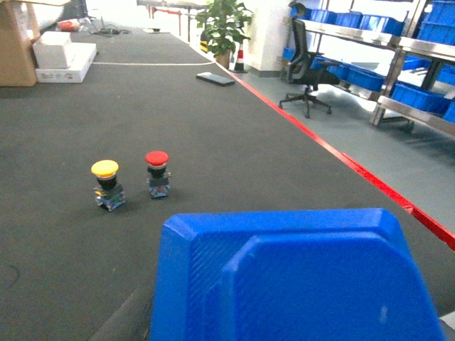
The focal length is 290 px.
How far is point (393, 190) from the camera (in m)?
0.620
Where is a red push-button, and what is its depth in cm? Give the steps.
Position in the image: (156, 172)
Edges: (156, 150), (158, 198)
Apparent span = √((158 − 156)² + (198 − 150)²) = 48 px
Physical span ≈ 8.6 cm
Depth = focal length × physical span / apparent span = 290 × 8.6 / 48 = 52.0 cm
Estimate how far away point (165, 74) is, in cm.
124.1
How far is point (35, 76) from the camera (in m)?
0.988
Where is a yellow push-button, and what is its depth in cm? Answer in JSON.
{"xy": [106, 184], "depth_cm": 45.3}
